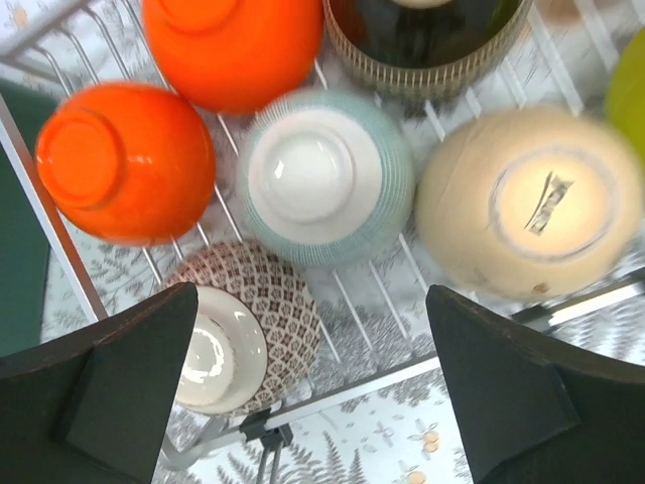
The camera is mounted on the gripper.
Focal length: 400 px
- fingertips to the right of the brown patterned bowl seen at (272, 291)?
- Yep.
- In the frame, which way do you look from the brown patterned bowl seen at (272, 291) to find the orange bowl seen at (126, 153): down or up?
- Up.
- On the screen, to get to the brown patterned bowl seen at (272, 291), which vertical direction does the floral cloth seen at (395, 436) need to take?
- Up.
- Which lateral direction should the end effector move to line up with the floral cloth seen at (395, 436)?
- Right.
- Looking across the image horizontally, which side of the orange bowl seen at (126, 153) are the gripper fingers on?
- Right.
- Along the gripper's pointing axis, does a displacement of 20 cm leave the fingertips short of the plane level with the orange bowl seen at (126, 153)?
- Nope.
